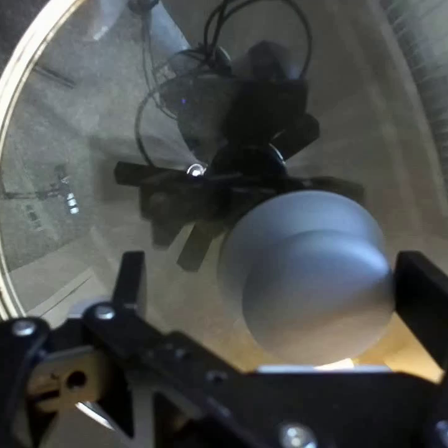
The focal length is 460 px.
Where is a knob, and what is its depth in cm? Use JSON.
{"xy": [317, 298], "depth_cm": 15.3}
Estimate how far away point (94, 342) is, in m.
0.109
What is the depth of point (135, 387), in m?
0.095
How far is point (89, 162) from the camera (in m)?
0.200
